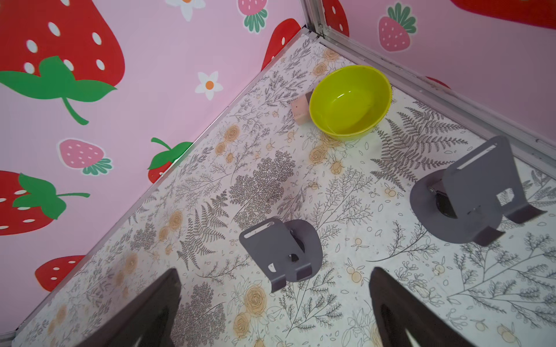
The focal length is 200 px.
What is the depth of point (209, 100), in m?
0.463
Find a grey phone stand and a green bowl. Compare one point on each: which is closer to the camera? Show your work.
Grey phone stand: pixel (458, 208), depth ≈ 18.0 cm
Green bowl: pixel (350, 103), depth ≈ 32.5 cm
Depths: 18.0 < 32.5
Closer to the camera: grey phone stand
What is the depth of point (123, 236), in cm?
48.5
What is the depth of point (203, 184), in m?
0.426
